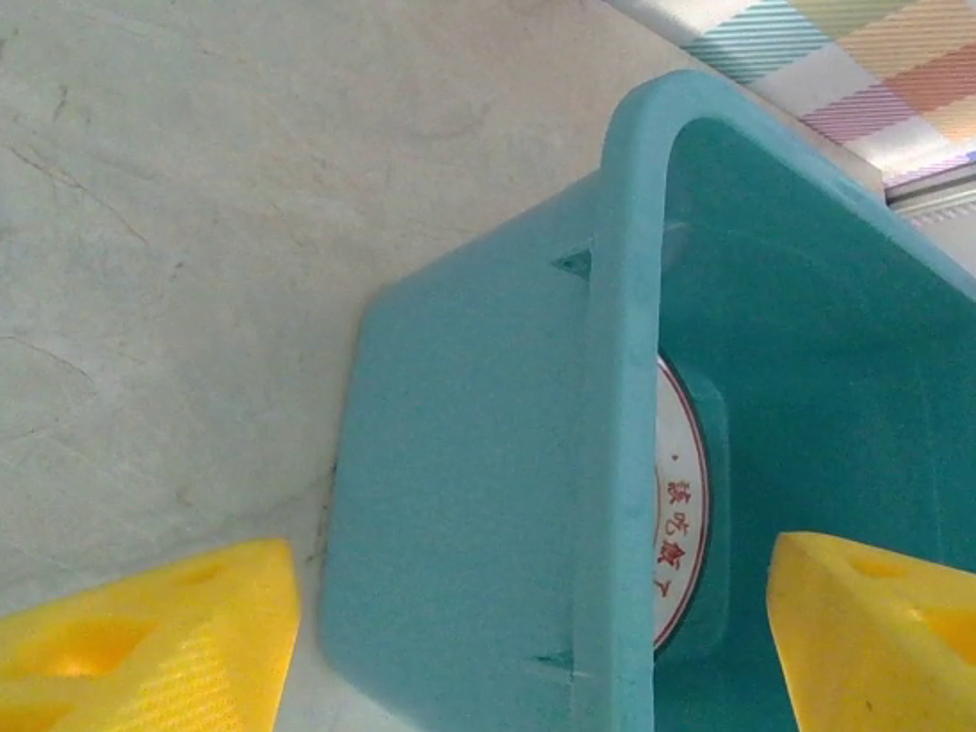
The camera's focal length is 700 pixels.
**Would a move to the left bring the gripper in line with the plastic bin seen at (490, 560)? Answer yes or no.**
yes

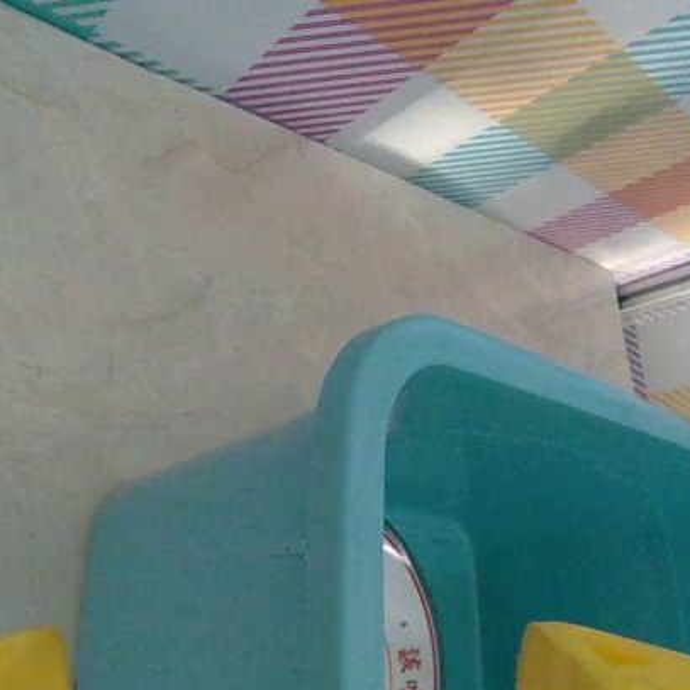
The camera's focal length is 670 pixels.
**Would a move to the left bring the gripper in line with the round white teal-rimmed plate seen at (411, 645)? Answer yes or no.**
no

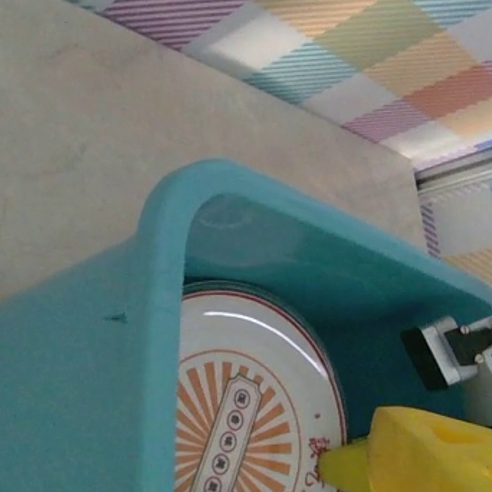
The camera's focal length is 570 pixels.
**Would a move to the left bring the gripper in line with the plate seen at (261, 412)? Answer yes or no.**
no

